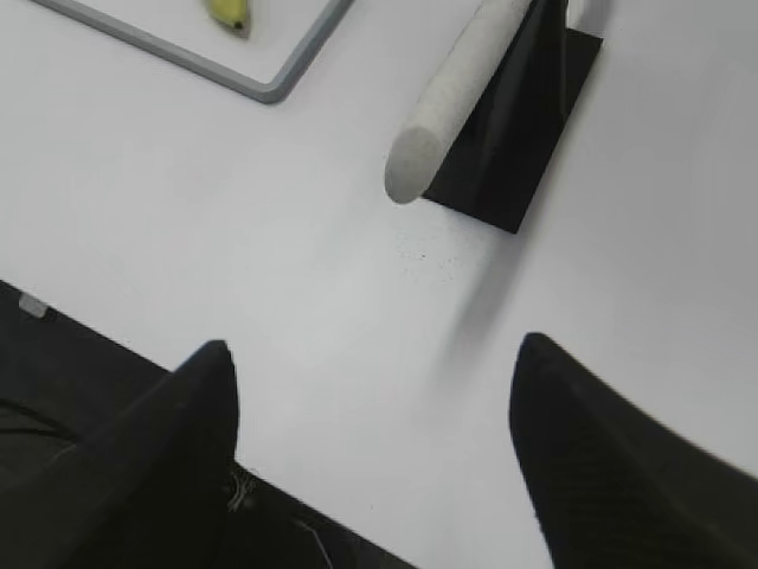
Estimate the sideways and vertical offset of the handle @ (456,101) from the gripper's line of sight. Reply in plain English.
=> The horizontal and vertical correction to target the handle @ (456,101) is 1.2 in to the right and 1.5 in up.
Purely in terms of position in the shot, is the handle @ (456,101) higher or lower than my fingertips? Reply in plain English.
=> In the shot, the handle @ (456,101) appears higher than the fingertips.
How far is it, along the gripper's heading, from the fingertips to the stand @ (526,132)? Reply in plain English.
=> Along where the gripper points, the separation between its tips and the stand @ (526,132) is 10.3 in.
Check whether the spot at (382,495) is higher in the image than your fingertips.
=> No.
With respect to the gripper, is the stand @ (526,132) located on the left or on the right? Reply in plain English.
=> Relative to my fingers, the stand @ (526,132) is on my right.
